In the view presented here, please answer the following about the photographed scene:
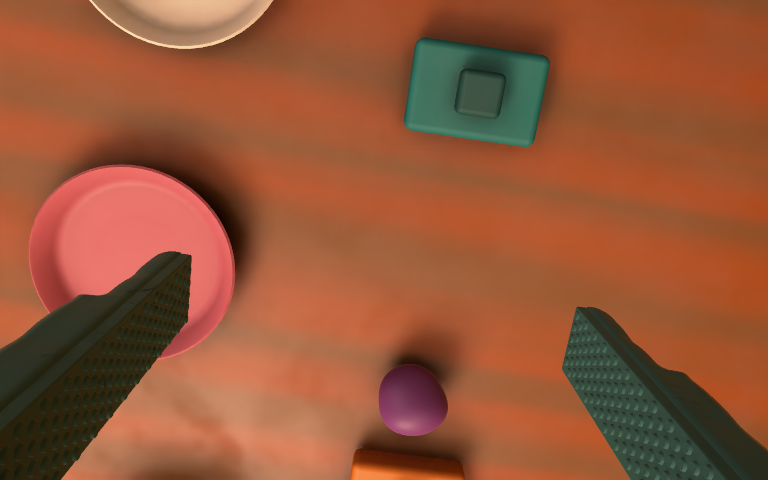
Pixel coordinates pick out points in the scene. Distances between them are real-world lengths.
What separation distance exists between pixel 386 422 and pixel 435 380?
0.033 meters

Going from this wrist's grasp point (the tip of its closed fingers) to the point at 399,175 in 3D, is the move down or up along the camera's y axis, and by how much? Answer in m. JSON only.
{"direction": "up", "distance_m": 0.057}

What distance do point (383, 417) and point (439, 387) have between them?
0.032 metres

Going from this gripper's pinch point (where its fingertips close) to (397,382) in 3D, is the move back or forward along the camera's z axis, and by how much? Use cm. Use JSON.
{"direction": "forward", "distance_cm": 10.2}

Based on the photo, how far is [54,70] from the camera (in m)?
0.292

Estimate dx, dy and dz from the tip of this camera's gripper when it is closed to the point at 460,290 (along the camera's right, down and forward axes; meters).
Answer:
(0.041, 0.002, 0.114)

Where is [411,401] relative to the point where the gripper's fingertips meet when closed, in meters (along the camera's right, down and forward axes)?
(0.014, 0.055, 0.096)

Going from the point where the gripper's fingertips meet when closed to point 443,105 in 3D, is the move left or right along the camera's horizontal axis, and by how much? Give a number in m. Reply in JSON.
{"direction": "right", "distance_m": 0.028}

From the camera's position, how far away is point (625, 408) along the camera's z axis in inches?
6.35

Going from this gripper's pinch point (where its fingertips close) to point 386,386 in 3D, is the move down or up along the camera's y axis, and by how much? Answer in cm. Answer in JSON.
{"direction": "down", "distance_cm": 5.0}

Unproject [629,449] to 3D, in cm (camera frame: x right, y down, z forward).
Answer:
(6.2, 5.3, 15.5)

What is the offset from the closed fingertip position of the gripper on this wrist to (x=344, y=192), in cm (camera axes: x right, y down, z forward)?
(-1.9, -4.9, 10.0)

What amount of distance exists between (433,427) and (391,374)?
33mm

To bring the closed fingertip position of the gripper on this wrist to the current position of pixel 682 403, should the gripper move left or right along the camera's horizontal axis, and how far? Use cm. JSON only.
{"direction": "right", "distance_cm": 7.1}

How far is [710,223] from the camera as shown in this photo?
31.2cm

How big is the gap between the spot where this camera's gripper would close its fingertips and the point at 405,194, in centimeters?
11.2

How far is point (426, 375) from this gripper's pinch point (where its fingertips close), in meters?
0.117

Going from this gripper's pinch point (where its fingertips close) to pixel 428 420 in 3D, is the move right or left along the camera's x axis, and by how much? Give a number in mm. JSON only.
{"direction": "right", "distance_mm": 23}

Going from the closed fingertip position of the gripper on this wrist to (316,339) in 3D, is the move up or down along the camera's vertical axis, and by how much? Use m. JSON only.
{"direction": "down", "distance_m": 0.029}

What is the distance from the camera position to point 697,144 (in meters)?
0.302
